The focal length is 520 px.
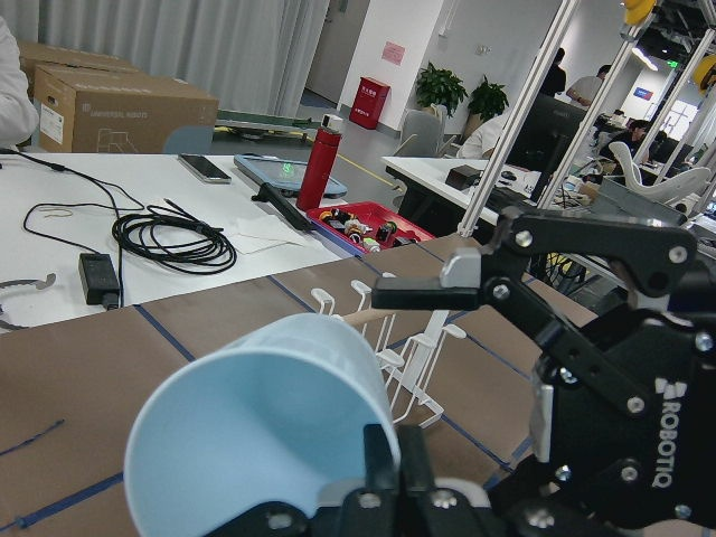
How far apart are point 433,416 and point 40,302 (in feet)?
1.916

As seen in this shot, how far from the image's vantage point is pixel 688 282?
0.183 meters

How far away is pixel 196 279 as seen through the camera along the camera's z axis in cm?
94.2

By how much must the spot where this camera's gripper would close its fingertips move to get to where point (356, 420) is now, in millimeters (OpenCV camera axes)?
(-14, 5, 55)

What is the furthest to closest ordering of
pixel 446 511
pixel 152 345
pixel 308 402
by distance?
1. pixel 152 345
2. pixel 308 402
3. pixel 446 511

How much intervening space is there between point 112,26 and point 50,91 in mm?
988

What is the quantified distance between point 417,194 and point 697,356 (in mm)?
2018

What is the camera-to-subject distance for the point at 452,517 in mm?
107

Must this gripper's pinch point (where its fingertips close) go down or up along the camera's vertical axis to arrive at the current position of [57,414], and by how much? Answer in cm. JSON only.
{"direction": "down", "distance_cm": 8.6}

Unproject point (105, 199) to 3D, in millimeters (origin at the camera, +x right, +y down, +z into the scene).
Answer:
(-537, -142, 1080)

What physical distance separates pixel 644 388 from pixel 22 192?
3.682ft

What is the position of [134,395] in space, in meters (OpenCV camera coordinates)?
(-0.248, 0.139, 0.563)

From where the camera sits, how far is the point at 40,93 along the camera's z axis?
8.557 feet

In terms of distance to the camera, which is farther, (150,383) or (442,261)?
(442,261)

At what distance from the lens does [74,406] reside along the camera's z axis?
0.524 meters

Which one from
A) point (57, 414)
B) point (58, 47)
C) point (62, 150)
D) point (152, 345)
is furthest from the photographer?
point (58, 47)

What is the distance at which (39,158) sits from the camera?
1126 millimetres

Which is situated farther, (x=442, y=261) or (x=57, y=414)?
(x=442, y=261)

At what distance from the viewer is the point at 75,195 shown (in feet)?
3.466

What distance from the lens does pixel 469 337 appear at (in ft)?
3.063

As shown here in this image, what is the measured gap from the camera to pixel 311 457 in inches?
8.17

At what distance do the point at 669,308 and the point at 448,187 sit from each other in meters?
1.969

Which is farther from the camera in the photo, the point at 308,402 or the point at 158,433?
the point at 308,402

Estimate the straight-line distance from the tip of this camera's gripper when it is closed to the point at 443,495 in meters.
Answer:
0.048

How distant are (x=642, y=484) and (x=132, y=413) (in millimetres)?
501

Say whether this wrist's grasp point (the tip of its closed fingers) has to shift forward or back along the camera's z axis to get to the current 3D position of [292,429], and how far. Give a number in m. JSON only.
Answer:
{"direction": "forward", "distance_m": 0.052}

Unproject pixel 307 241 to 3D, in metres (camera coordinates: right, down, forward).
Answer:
(-0.133, -0.064, 1.235)
